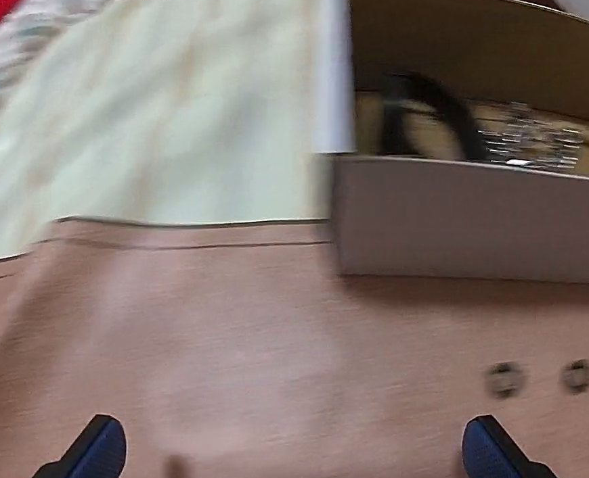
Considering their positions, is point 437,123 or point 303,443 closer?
point 303,443

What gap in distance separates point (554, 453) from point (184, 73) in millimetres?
276

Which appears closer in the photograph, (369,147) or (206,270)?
(206,270)

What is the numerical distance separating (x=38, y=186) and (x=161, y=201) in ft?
0.280

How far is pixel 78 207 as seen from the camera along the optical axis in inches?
7.39

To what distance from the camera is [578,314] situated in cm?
14.8

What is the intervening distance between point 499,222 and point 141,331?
0.458 ft

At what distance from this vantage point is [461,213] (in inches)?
4.80

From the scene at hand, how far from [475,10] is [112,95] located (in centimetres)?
21.3

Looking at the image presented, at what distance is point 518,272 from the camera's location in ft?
0.499

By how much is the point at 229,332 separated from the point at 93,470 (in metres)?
0.081

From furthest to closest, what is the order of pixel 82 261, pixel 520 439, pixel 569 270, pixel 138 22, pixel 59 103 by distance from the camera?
pixel 138 22 > pixel 59 103 > pixel 82 261 > pixel 569 270 > pixel 520 439

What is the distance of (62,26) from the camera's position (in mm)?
331

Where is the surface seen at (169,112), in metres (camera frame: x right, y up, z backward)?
(-0.070, 0.073, -0.220)

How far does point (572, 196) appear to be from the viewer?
0.348 ft

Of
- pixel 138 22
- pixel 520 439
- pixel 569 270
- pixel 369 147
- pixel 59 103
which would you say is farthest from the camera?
pixel 138 22

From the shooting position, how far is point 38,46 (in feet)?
1.005

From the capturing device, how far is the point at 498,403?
5.25 inches

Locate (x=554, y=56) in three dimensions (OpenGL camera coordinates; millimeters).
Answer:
(139, 105, -179)

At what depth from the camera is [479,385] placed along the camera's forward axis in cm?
13.8

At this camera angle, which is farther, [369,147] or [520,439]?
[369,147]

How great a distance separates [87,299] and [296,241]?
9.4 cm

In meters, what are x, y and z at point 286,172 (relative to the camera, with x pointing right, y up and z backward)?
(-0.004, 0.032, -0.194)
